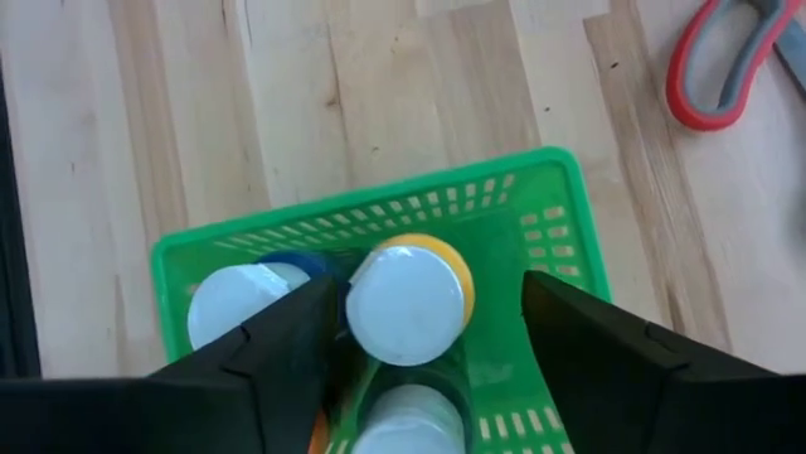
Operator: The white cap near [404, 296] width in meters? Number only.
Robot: 0.027
